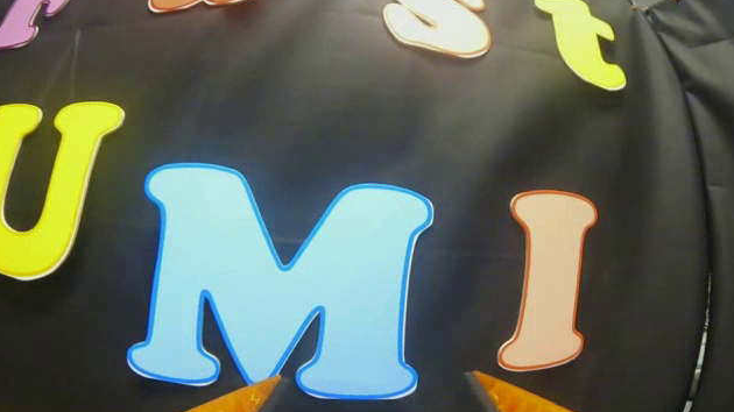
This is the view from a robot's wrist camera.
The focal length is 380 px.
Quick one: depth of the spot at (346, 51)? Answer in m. around 0.473 meters
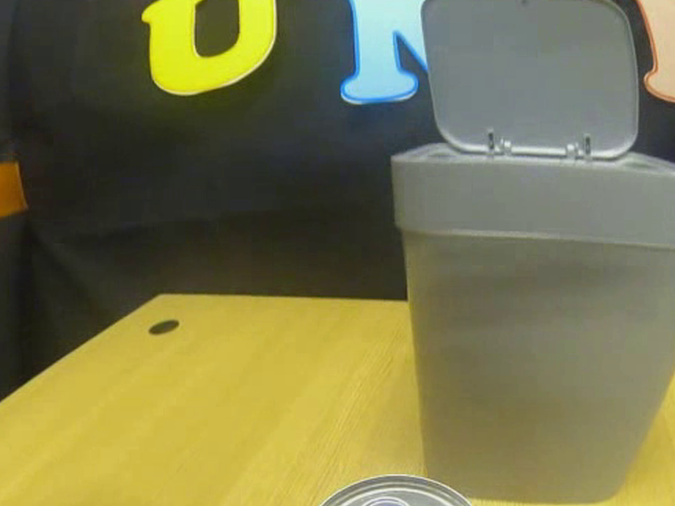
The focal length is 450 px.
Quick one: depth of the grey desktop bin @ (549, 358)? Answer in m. around 0.224 meters
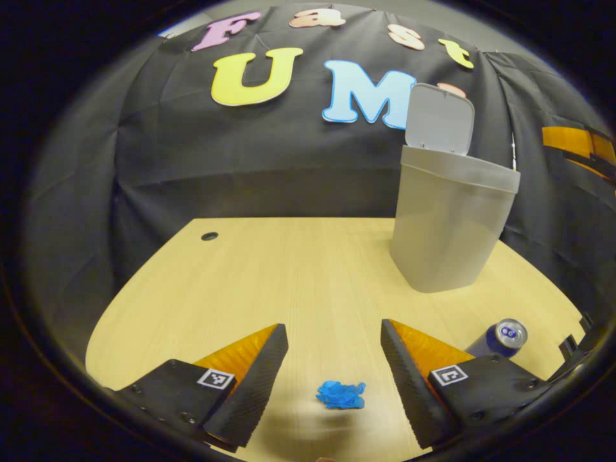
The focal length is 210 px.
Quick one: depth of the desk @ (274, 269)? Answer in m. around 0.439 meters
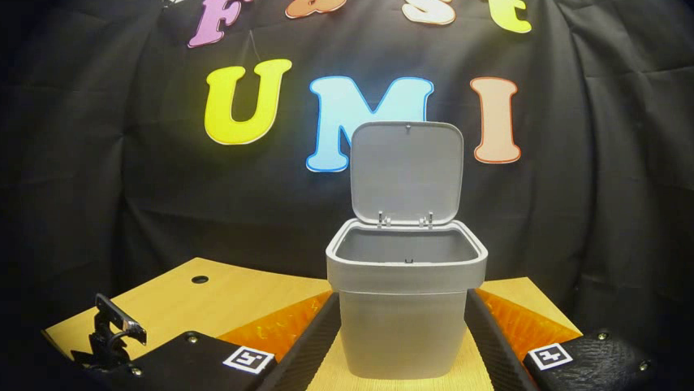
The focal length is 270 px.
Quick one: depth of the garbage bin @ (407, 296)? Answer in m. around 0.267 meters
